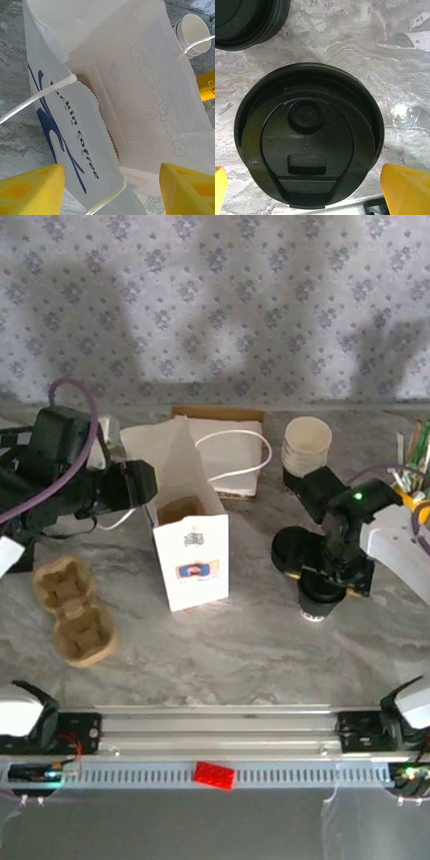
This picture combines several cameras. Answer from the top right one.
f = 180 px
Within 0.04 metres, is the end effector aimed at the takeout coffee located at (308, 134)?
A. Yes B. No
A
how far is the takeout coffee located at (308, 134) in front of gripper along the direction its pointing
0.7 centimetres.
